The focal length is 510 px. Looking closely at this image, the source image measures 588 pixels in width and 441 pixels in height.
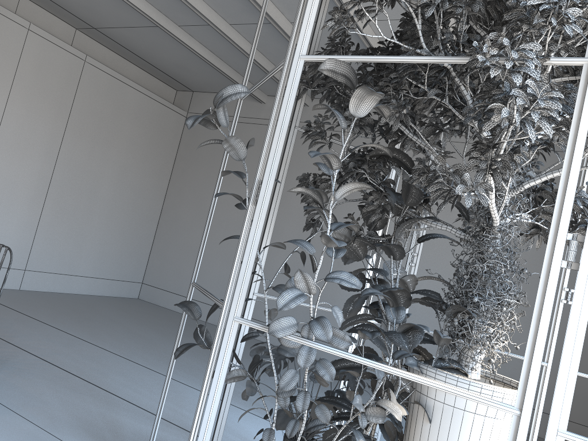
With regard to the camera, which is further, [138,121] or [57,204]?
[138,121]

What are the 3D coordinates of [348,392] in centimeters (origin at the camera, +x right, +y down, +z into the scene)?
(26, 81, 240)

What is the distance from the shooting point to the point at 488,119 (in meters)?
2.20

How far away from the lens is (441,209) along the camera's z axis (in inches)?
77.2

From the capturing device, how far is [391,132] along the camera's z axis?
3.00m

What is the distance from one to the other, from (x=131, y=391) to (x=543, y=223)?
3.52 m

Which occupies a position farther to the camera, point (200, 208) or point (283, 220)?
point (200, 208)

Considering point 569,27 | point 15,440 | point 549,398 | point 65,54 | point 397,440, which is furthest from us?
point 65,54

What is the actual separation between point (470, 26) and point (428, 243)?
5174mm

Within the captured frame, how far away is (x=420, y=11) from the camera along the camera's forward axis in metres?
2.25

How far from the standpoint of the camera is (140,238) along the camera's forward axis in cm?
988

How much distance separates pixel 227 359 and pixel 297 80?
118 centimetres

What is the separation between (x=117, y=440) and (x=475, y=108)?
9.79 ft

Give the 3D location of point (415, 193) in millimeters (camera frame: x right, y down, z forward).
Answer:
(631, -142, 2645)

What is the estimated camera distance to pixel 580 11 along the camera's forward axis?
159 cm

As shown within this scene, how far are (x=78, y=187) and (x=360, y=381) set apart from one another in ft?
23.0

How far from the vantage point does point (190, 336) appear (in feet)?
24.7

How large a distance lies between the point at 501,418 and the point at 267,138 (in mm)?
1594

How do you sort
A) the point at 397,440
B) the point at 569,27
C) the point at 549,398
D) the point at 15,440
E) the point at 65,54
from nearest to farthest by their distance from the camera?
the point at 569,27 → the point at 397,440 → the point at 15,440 → the point at 549,398 → the point at 65,54

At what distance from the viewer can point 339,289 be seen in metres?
8.14

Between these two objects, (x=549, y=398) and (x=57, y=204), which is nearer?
(x=549, y=398)

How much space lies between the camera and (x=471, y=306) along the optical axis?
245 cm

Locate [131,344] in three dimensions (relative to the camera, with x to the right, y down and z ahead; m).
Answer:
(-1.95, 1.49, 6.10)
